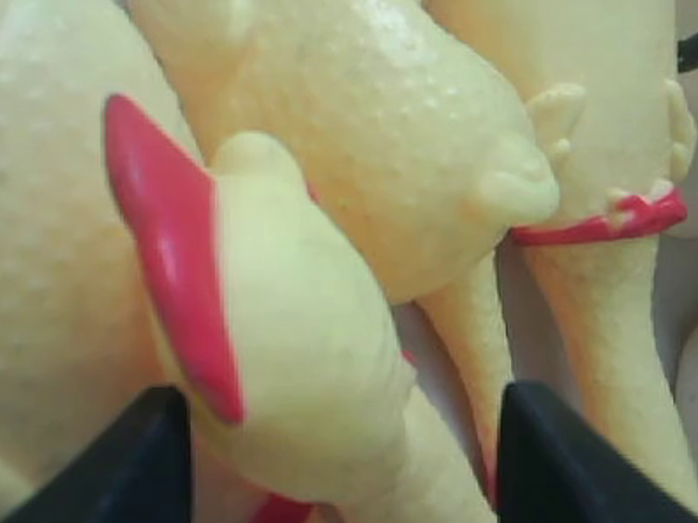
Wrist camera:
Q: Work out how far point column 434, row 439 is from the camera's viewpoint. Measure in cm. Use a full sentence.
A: Point column 434, row 439 appears at a camera distance of 16.9 centimeters.
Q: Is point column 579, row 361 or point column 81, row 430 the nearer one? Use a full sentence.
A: Comparing point column 579, row 361 with point column 81, row 430, the nearer to the camera is point column 81, row 430.
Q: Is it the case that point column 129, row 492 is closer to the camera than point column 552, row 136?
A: yes
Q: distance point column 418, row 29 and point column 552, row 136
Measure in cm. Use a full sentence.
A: Point column 418, row 29 and point column 552, row 136 sit about 6.1 centimeters from each other.
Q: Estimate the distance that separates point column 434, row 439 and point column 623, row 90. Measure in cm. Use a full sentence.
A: Taking depth into account, point column 434, row 439 and point column 623, row 90 are 12.4 centimeters apart.
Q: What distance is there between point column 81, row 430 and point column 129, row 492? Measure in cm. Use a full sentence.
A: Between point column 81, row 430 and point column 129, row 492, the distance is 5.1 centimeters.
